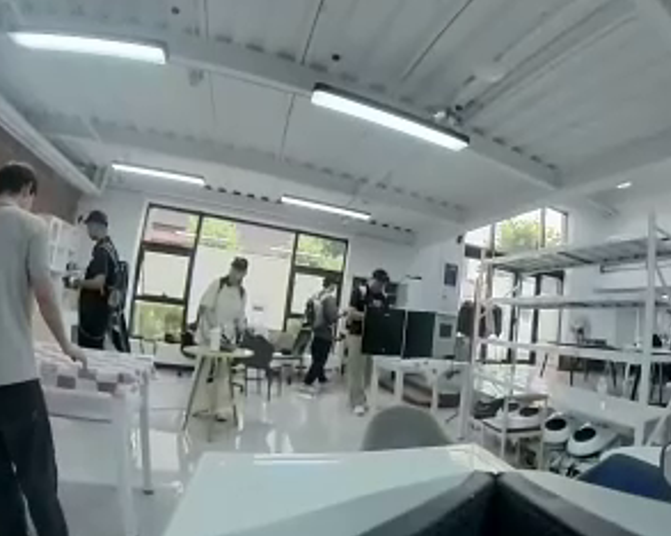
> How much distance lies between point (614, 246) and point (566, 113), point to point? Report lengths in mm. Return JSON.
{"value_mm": 1170}
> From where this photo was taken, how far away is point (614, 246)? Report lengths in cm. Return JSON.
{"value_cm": 195.9}
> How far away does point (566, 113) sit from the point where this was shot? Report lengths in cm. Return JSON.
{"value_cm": 221.9}
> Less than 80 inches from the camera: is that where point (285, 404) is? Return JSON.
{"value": false}
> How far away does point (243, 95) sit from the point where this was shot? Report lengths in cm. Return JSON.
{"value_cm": 321.1}
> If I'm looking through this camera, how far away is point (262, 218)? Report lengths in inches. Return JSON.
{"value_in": 212.9}
